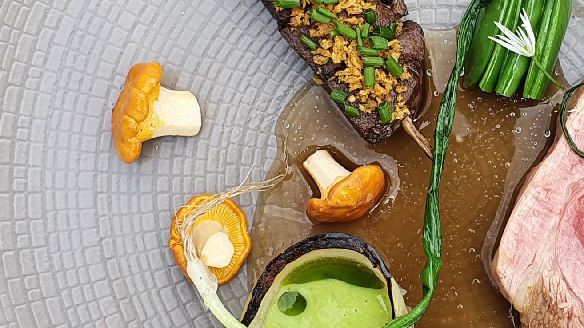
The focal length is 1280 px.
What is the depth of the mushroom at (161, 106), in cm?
32.5
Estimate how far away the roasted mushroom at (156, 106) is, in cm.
32.5
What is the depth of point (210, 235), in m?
0.32
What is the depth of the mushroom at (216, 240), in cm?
32.7
